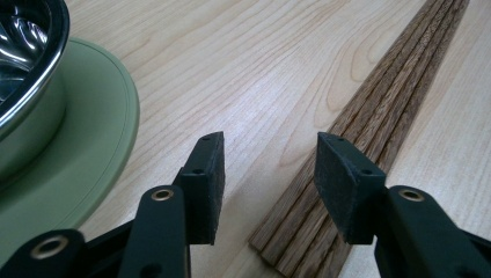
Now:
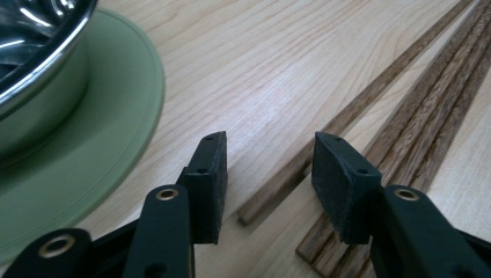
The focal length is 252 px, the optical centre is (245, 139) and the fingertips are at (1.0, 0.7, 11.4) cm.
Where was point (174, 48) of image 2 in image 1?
[147, 72]
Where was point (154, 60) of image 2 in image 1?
[128, 86]
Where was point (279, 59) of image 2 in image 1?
[245, 77]
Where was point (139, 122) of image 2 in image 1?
[115, 145]
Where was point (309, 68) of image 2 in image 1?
[273, 85]
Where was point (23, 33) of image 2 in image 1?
[1, 68]
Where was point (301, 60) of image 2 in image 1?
[266, 77]
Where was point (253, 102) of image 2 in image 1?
[220, 120]
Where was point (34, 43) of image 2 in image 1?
[12, 77]
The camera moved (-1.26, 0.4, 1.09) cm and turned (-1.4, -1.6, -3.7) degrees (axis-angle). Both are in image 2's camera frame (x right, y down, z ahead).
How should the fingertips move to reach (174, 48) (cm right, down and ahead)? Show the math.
Same point in image 1: (147, 72)
Lens distortion: small
With the camera's turn undone = (147, 72) rotated by (1.4, 1.6, 3.7) degrees = (159, 60)
Parallax in x = 159 - 174 = -15 px
Pixels from centre = 159 - 245 = -86 px
Depth = (focal length × move right - pixels from centre × move ahead) / parallax = (252 × (-1.26) - (-86) × 1.09) / (-15) = (-317.52 - (-93.74)) / (-15) = -223.78 / (-15) = 14.9 cm
Right of the camera = (x - centre x) × depth / focal length = (174 - 245) × 14.9 / 252 = -4.2 cm
Down from the camera = (y - centre y) × depth / focal length = (48 - 139) × 14.9 / 252 = -5.4 cm
From the fingertips = (right, down, depth) - fingertips = (-4.2, -5.4, 14.9) - (1.0, 0.7, 11.4) = (-5.2, -6.1, 3.5) cm
Would closing now pinch that exact spot? no
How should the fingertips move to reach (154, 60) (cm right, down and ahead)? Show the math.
Same point in image 1: (128, 86)
Lens distortion: small
With the camera's turn undone = (128, 86) rotated by (1.4, 1.6, 3.7) degrees = (140, 73)
Parallax in x = 140 - 154 = -14 px
Pixels from centre = 140 - 245 = -105 px
Depth = (focal length × move right - pixels from centre × move ahead) / parallax = (252 × (-1.26) - (-105) × 1.09) / (-14) = (-317.52 - (-114.45)) / (-14) = -203.07 / (-14) = 14.5 cm
Right of the camera = (x - centre x) × depth / focal length = (154 - 245) × 14.5 / 252 = -5.2 cm
Down from the camera = (y - centre y) × depth / focal length = (60 - 139) × 14.5 / 252 = -4.5 cm
From the fingertips = (right, down, depth) - fingertips = (-5.2, -4.5, 14.5) - (1.0, 0.7, 11.4) = (-6.2, -5.2, 3.1) cm
Would closing now pinch that exact spot? no
